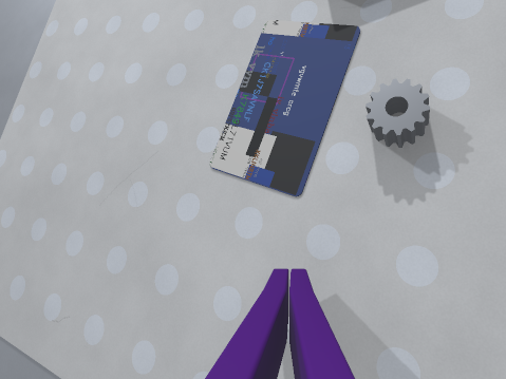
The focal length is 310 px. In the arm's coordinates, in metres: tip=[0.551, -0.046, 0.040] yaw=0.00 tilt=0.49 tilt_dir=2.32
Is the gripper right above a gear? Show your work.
Gear: at (394, 105)
Going straight down, the gripper lands at: (297, 290)
Error right in the image ~ 0.044 m
Error up in the image ~ 0.073 m
Image right, in the arm's axes = (cos(yaw), sin(yaw)) = (cos(0.00), sin(0.00)) = (1.000, 0.000)
Image up, in the arm's axes = (-sin(yaw), cos(yaw)) = (0.000, 1.000)
Move = error right * image right + error up * image up = 0.044 * (1.000, 0.000) + 0.073 * (0.000, 1.000) = (0.044, 0.073) m
Target = tip + move = (0.551, -0.046) + (0.044, 0.073) = (0.595, 0.027) m
Length of the move = sqrt(0.044**2 + 0.073**2) = 0.085 m
Lined up (within 0.02 m)? 0.085 >= 0.02, so no
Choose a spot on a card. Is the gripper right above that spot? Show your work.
Card: at (284, 103)
Going straight down, the gripper lands at: (297, 290)
Error right in the image ~ -0.007 m
Error up in the image ~ 0.086 m
Image right, in the arm's axes = (cos(yaw), sin(yaw)) = (cos(0.00), sin(0.00)) = (1.000, 0.000)
Image up, in the arm's axes = (-sin(yaw), cos(yaw)) = (0.000, 1.000)
Move = error right * image right + error up * image up = -0.007 * (1.000, 0.000) + 0.086 * (0.000, 1.000) = (-0.007, 0.086) m
Target = tip + move = (0.551, -0.046) + (-0.007, 0.086) = (0.544, 0.040) m
Length of the move = sqrt((-0.007)**2 + 0.086**2) = 0.086 m
Lined up (within 0.02 m)? 0.086 >= 0.02, so no
